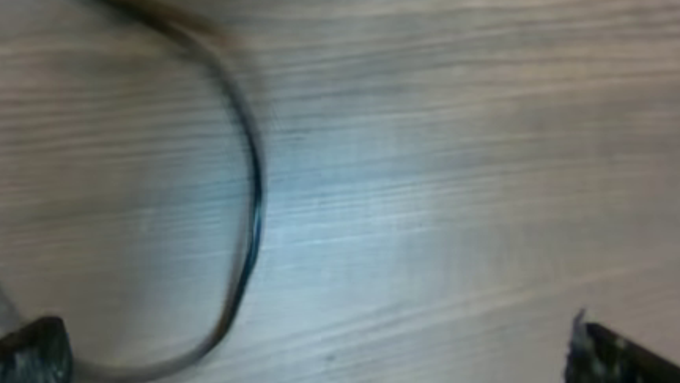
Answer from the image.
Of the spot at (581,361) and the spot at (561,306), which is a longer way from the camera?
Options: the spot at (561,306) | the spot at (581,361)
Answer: the spot at (561,306)
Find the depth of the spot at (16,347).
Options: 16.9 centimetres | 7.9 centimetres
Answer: 7.9 centimetres
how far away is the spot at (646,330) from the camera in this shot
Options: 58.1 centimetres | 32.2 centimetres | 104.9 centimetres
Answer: 32.2 centimetres
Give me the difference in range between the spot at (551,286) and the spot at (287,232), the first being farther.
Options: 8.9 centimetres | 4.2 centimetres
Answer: 4.2 centimetres
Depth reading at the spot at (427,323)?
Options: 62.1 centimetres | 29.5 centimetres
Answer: 29.5 centimetres
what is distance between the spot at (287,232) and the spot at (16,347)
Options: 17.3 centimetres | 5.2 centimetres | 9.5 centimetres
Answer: 17.3 centimetres
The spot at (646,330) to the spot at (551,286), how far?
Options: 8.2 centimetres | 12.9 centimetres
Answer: 8.2 centimetres
